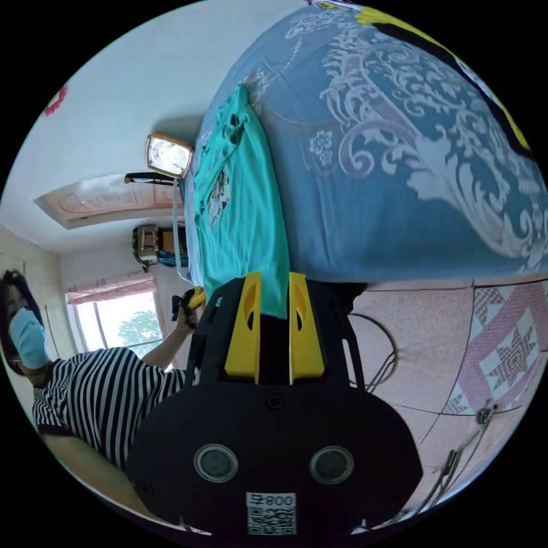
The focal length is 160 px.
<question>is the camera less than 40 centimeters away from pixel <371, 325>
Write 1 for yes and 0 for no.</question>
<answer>0</answer>
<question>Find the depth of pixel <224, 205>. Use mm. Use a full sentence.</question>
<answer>Pixel <224, 205> lies at roughly 468 millimeters from the camera.</answer>
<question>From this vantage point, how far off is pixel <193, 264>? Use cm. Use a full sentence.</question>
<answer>The range from the camera to pixel <193, 264> is 99.5 centimeters.</answer>
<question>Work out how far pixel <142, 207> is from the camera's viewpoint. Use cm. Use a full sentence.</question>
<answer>The range from the camera to pixel <142, 207> is 163.0 centimeters.</answer>
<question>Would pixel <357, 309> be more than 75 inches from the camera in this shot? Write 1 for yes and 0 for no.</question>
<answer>0</answer>
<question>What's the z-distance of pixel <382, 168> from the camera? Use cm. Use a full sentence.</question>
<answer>Pixel <382, 168> lies at roughly 12.2 centimeters from the camera.</answer>
